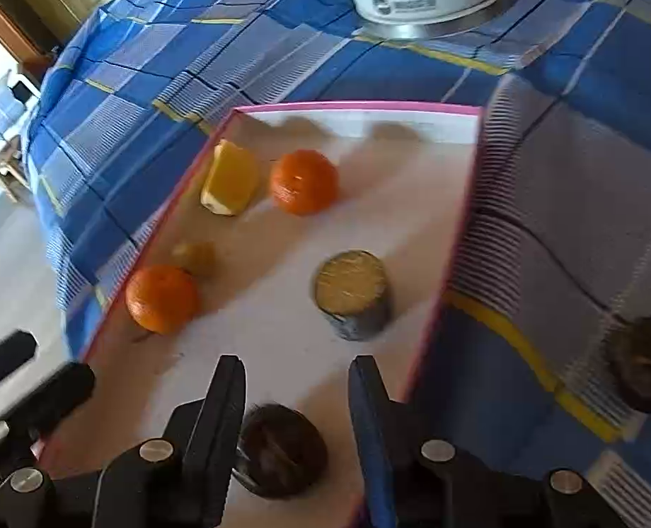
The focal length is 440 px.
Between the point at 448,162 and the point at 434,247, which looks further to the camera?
the point at 448,162

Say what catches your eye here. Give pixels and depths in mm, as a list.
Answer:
- dark brown round fruit (281,452): 169 mm

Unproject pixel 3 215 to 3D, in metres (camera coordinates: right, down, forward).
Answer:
(-1.617, -0.235, 1.753)

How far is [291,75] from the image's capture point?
1.177 ft

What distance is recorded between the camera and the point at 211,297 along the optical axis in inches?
10.18

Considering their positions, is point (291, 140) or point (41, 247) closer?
point (291, 140)

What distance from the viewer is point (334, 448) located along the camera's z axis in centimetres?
18.6

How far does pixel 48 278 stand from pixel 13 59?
157.8cm

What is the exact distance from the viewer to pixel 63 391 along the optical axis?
0.143m

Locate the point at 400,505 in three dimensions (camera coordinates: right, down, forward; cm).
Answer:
(1.4, 4.3, 6.9)

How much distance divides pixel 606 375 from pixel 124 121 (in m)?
0.509

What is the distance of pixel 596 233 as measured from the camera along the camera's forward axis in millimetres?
193

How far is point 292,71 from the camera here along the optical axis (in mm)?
361

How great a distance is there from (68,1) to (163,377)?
441.3cm

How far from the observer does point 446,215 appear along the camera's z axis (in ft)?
0.747

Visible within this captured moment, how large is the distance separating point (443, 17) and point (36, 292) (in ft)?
5.065

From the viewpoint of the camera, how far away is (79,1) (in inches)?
121.73
